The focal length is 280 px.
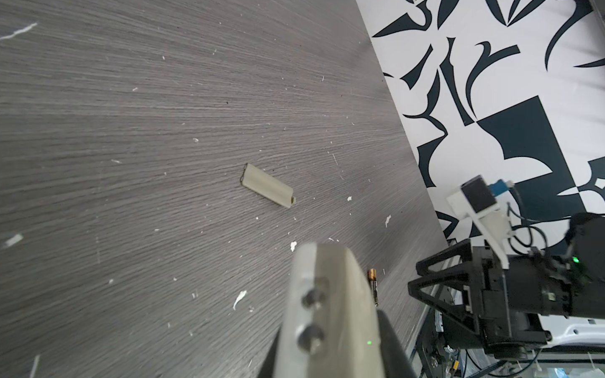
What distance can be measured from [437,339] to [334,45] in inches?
20.46

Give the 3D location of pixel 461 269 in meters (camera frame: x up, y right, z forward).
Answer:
(-0.081, 0.175, 0.296)

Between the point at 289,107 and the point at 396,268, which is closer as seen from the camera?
the point at 289,107

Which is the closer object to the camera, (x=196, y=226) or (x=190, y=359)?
(x=190, y=359)

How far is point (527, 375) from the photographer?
64.8cm

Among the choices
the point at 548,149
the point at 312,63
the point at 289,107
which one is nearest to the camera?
the point at 289,107

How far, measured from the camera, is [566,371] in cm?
63.6

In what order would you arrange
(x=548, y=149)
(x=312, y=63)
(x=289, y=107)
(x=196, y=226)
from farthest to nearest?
(x=548, y=149) > (x=312, y=63) > (x=289, y=107) > (x=196, y=226)

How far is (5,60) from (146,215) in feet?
0.36

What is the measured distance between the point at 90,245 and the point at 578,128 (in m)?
0.81

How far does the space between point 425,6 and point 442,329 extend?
704mm

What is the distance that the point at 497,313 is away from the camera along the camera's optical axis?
274 millimetres

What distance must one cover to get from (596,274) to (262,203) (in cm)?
28.7

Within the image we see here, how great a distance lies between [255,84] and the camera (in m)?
0.32

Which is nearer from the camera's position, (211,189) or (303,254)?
(303,254)

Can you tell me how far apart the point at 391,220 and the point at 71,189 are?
423 millimetres

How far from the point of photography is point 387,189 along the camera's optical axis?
505 millimetres

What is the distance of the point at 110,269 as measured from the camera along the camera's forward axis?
183 mm

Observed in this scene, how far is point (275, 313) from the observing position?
10.16 inches

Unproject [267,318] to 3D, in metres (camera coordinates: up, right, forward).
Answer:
(-0.101, -0.028, 0.250)

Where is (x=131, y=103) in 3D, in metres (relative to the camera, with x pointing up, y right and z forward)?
(0.060, -0.124, 0.217)

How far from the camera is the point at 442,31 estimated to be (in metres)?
0.66

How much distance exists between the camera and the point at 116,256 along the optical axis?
186 millimetres
